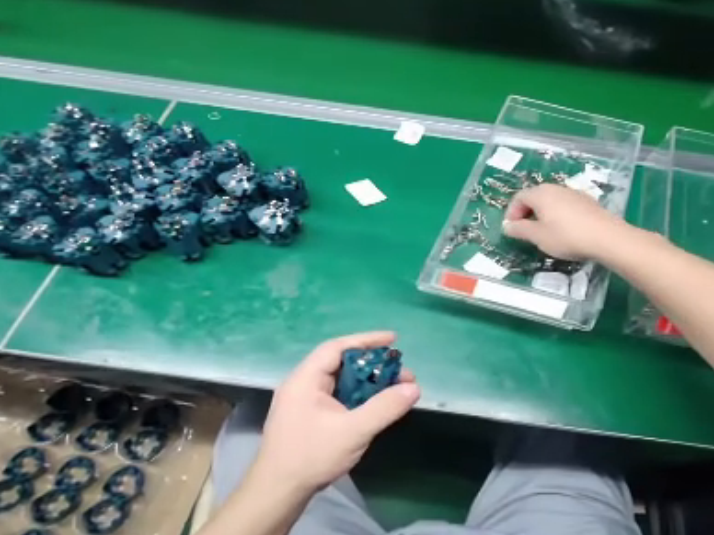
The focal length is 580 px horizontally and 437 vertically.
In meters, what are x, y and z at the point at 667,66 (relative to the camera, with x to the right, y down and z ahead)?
(0.702, -0.598, 1.205)

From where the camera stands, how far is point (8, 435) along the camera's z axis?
0.833 metres

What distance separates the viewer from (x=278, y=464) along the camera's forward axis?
1.159 feet

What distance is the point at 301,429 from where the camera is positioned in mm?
361

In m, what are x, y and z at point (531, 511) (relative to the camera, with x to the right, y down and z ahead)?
(0.189, 0.343, 0.624)

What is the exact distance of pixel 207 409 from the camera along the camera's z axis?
821 mm

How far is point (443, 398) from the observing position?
0.488 meters

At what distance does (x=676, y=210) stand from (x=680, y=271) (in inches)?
10.98

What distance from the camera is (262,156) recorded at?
63.4cm

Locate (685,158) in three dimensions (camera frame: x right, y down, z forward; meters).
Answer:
(0.403, -0.176, 0.661)

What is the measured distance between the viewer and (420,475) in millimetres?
1110

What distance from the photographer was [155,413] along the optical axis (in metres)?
0.847

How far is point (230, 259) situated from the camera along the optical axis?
56.9 cm
